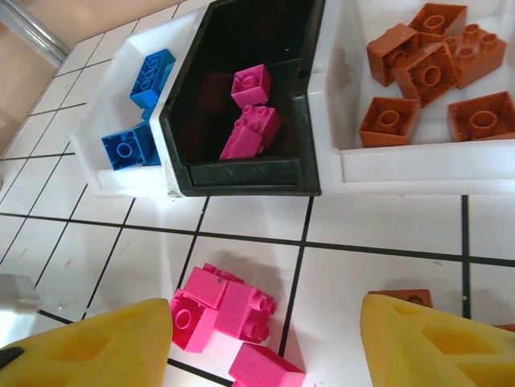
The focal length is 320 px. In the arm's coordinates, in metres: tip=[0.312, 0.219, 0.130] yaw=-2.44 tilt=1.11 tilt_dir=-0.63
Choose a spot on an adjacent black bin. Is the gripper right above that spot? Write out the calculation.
Adjacent black bin: pixel (242, 34)
Spot straight below the gripper: (354, 359)
Error right in the image: about -0.044 m
Error up in the image: about 0.282 m
Image right, in the arm's axes = (cos(yaw), sin(yaw)) = (cos(-2.44), sin(-2.44)) = (-0.764, -0.645)
Image up, in the arm's axes = (-sin(yaw), cos(yaw)) = (0.645, -0.764)
Move = error right * image right + error up * image up = -0.044 * (-0.764, -0.645) + 0.282 * (0.645, -0.764) = (0.216, -0.187) m
New position = tip + move = (0.312, 0.219) + (0.216, -0.187) = (0.528, 0.032) m
Distance to move = sqrt(0.216^2 + (-0.187)^2) = 0.286 m
Lined up (within 0.02 m)? 0.286 >= 0.02, so no
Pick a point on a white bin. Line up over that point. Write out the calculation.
White bin: pixel (433, 165)
Spot straight below the gripper: (354, 359)
Error right in the image: about 0.069 m
Error up in the image: about 0.086 m
Image right, in the arm's axes = (cos(yaw), sin(yaw)) = (cos(-2.44), sin(-2.44)) = (-0.764, -0.645)
Image up, in the arm's axes = (-sin(yaw), cos(yaw)) = (0.645, -0.764)
Move = error right * image right + error up * image up = 0.069 * (-0.764, -0.645) + 0.086 * (0.645, -0.764) = (0.003, -0.110) m
New position = tip + move = (0.312, 0.219) + (0.003, -0.110) = (0.315, 0.109) m
Distance to move = sqrt(0.003^2 + (-0.110)^2) = 0.110 m
Lined up already (within 0.02 m)? 0.110 >= 0.02, so no
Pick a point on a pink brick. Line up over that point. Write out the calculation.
Pink brick: pixel (251, 84)
Spot straight below the gripper: (354, 359)
Error right in the image: about -0.047 m
Error up in the image: about 0.235 m
Image right, in the arm's axes = (cos(yaw), sin(yaw)) = (cos(-2.44), sin(-2.44)) = (-0.764, -0.645)
Image up, in the arm's axes = (-sin(yaw), cos(yaw)) = (0.645, -0.764)
Move = error right * image right + error up * image up = -0.047 * (-0.764, -0.645) + 0.235 * (0.645, -0.764) = (0.187, -0.149) m
New position = tip + move = (0.312, 0.219) + (0.187, -0.149) = (0.499, 0.070) m
Distance to move = sqrt(0.187^2 + (-0.149)^2) = 0.239 m
Lined up already (within 0.02 m)? 0.239 >= 0.02, so no
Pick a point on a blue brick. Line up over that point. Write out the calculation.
Blue brick: pixel (146, 92)
Spot straight below the gripper: (354, 359)
Error right in the image: about -0.150 m
Error up in the image: about 0.246 m
Image right, in the arm's axes = (cos(yaw), sin(yaw)) = (cos(-2.44), sin(-2.44)) = (-0.764, -0.645)
Image up, in the arm's axes = (-sin(yaw), cos(yaw)) = (0.645, -0.764)
Move = error right * image right + error up * image up = -0.150 * (-0.764, -0.645) + 0.246 * (0.645, -0.764) = (0.273, -0.091) m
New position = tip + move = (0.312, 0.219) + (0.273, -0.091) = (0.585, 0.128) m
Distance to move = sqrt(0.273^2 + (-0.091)^2) = 0.288 m
Lined up already (within 0.02 m)? 0.288 >= 0.02, so no
